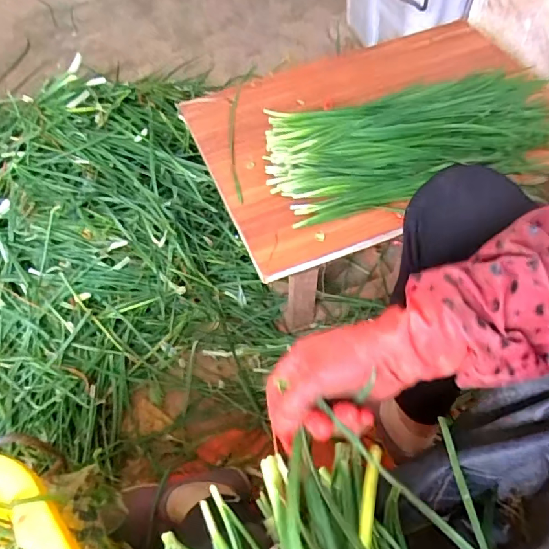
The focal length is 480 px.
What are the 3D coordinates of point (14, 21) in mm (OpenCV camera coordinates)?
(-801, -775, 1497)

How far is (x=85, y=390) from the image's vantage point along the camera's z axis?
77.7cm

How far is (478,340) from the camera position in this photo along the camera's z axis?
0.324 meters

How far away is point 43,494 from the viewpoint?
39.9 centimetres

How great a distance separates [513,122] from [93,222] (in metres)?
0.673

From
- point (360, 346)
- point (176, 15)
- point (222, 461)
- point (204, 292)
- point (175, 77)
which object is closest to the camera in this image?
point (360, 346)

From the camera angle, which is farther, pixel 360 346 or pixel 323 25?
pixel 323 25

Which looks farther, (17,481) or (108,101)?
(108,101)

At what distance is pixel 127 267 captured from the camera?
2.753 feet

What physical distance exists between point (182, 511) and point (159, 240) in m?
0.436

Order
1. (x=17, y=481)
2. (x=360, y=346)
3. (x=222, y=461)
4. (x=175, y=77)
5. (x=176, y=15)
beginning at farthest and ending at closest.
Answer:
(x=176, y=15)
(x=175, y=77)
(x=222, y=461)
(x=17, y=481)
(x=360, y=346)

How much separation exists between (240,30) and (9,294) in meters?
1.028

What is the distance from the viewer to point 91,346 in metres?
0.825

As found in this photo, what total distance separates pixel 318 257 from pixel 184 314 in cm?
36.7

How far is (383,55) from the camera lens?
84.1cm

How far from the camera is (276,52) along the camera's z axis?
1.357 m

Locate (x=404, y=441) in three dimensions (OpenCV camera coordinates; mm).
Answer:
(187, 240, 673)

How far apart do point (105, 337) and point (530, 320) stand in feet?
2.240

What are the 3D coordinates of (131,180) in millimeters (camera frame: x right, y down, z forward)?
(-250, -162, 837)

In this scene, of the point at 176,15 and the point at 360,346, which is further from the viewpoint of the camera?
the point at 176,15

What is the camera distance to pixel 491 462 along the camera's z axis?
40.6cm

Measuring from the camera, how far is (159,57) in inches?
53.77

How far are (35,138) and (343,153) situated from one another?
21.49 inches
